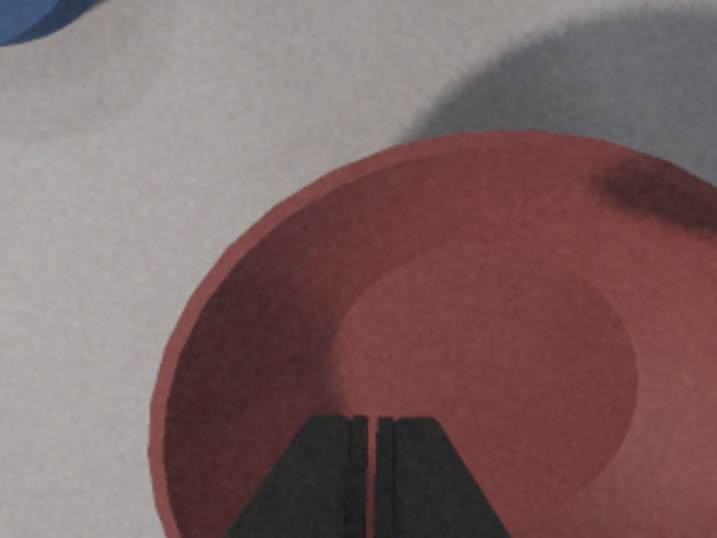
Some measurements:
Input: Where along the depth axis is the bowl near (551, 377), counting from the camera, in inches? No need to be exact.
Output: Roughly 7 inches from the viewpoint.
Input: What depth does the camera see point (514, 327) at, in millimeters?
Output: Its depth is about 174 millimeters.
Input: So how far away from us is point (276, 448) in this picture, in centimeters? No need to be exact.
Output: The camera is 18 centimeters from point (276, 448).
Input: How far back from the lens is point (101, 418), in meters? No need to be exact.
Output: 0.19 meters from the camera.
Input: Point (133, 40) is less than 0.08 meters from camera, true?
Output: No.
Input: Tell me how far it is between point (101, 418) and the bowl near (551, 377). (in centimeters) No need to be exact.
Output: Close to 11 centimeters.
